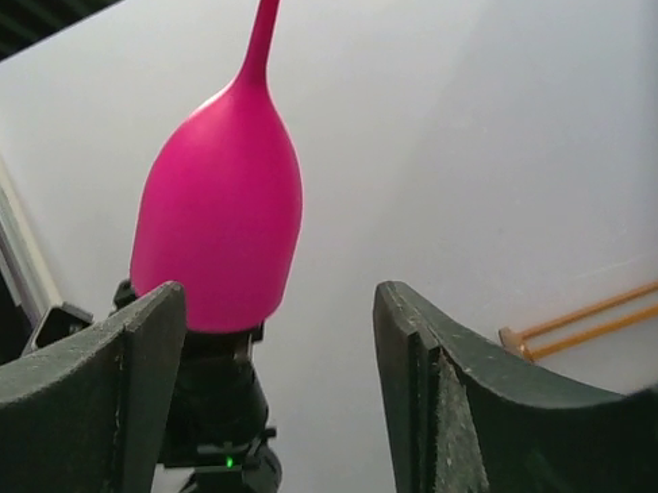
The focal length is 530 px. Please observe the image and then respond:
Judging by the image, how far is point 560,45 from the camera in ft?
2.248

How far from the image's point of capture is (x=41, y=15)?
2.467m

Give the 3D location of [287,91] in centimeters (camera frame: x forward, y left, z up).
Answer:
(71.4, 5.7, 21.1)

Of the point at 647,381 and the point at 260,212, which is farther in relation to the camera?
the point at 647,381

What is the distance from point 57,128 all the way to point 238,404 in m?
0.559

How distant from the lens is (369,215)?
2.334ft

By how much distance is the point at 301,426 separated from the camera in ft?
2.395

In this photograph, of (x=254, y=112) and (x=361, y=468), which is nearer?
(x=254, y=112)

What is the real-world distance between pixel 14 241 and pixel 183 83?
0.324m

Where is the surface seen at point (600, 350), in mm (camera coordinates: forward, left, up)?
(697, -349, -134)

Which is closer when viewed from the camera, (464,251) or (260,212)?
(260,212)

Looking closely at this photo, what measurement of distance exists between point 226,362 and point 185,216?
5.77 inches

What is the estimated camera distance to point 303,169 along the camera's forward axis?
71.5 centimetres

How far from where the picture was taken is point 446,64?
69.5 centimetres

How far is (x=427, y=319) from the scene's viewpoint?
11.1 centimetres

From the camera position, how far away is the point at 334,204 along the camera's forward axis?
0.714m

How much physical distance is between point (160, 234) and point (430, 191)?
0.517 metres
